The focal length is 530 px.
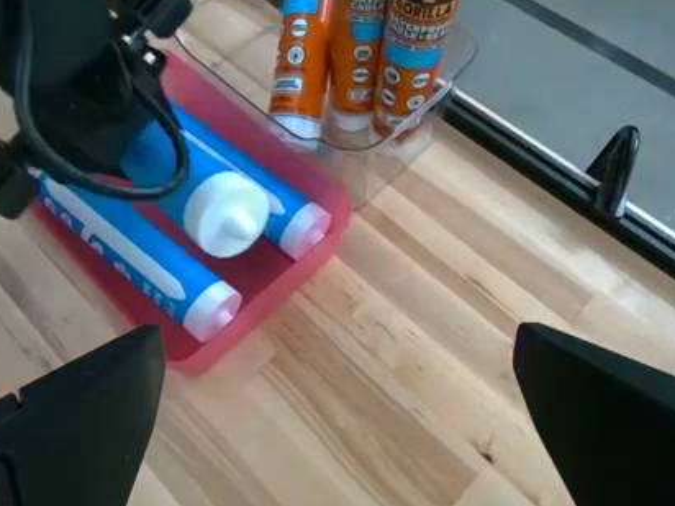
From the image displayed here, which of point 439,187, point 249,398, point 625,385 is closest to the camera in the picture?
point 625,385

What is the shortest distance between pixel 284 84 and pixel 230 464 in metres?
0.317

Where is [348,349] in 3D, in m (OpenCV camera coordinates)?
(0.008, 0.078, 0.433)

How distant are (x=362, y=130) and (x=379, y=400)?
260mm

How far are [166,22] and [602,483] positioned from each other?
13.23 inches

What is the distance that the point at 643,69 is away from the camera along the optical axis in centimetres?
177.8

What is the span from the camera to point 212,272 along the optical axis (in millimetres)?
410

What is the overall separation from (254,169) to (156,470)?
0.248m

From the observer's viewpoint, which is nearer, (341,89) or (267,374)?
(267,374)

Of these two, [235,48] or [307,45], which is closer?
[307,45]

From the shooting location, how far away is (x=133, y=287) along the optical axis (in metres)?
0.444

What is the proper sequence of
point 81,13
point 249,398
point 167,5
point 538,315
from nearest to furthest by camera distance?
point 81,13, point 167,5, point 249,398, point 538,315

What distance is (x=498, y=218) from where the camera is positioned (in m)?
0.497

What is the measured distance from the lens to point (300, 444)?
39.8cm

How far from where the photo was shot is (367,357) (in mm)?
431

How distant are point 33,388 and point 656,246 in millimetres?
515

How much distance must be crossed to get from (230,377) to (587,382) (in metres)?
0.360

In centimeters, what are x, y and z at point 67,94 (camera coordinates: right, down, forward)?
(-13.9, -8.2, 26.4)

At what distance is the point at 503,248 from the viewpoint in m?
0.483

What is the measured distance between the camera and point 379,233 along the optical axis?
1.582ft

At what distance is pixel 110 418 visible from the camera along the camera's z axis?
0.079 m

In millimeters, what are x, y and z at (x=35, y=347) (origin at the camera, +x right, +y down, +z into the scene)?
(-246, 77, 414)

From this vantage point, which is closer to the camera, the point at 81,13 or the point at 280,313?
the point at 81,13
